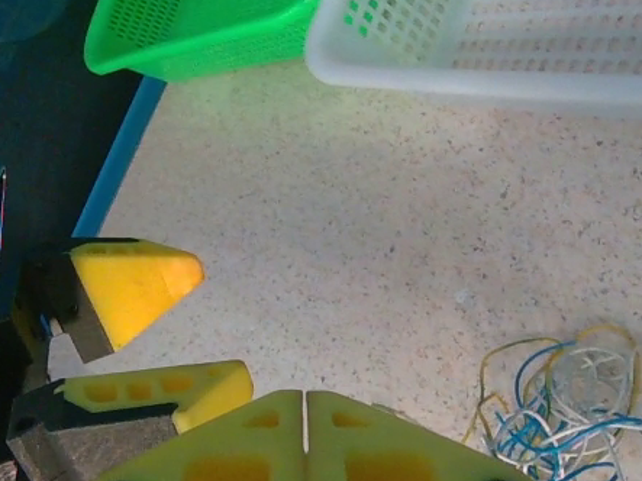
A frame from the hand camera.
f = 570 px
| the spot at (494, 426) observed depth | 331mm. |
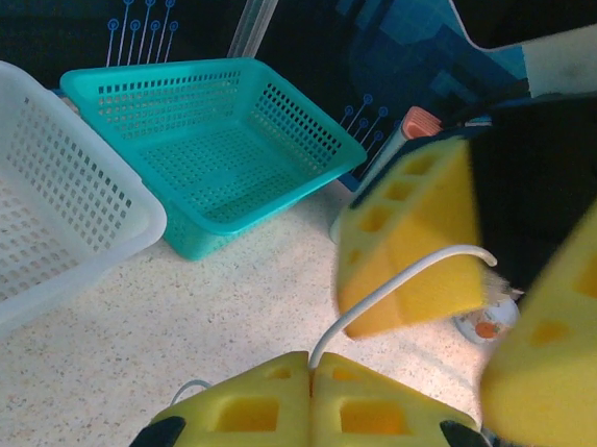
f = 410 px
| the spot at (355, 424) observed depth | 70mm. |
